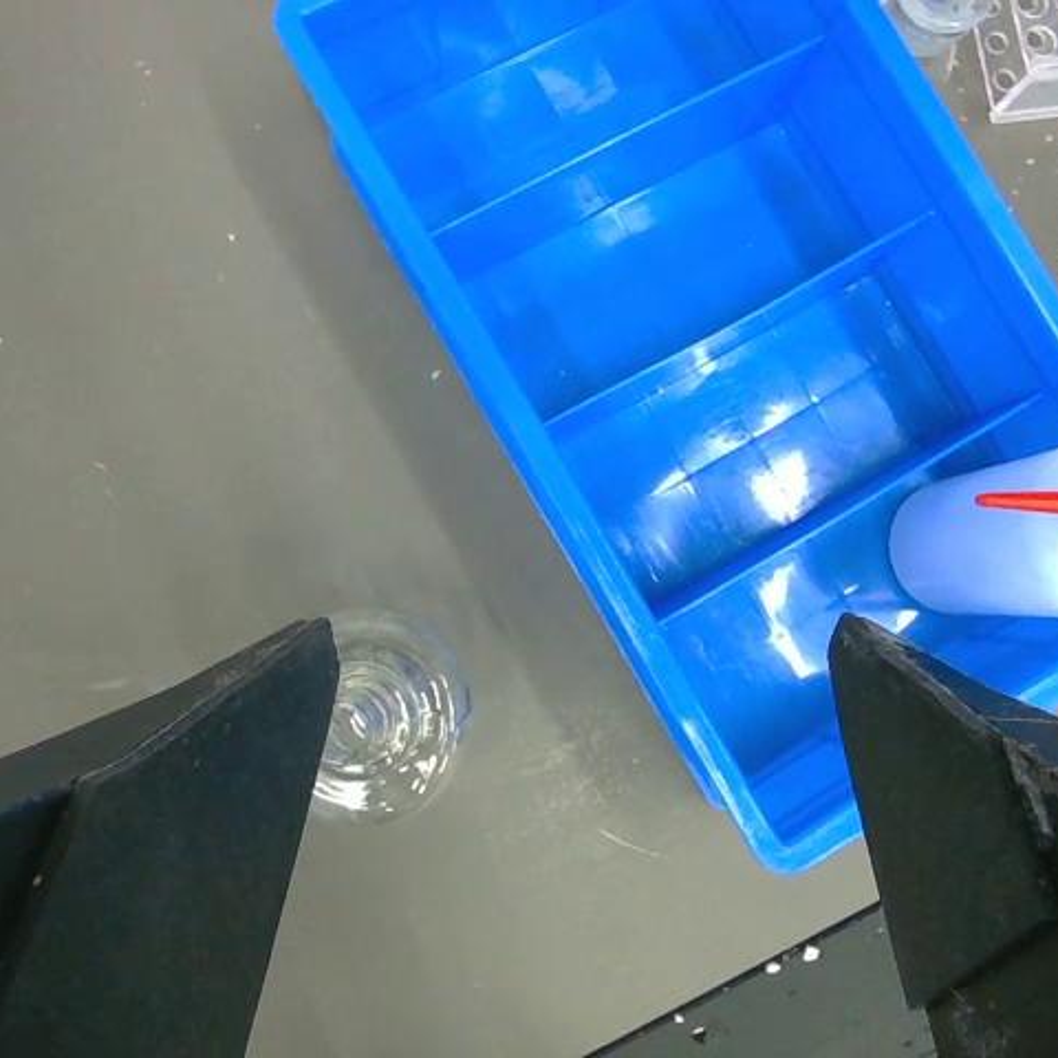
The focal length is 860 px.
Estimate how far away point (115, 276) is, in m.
0.36
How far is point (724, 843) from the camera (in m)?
0.36
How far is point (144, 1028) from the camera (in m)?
0.09
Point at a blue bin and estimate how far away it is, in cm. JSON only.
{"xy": [717, 397], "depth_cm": 37.7}
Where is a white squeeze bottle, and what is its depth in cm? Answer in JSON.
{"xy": [1034, 545], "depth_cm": 27.8}
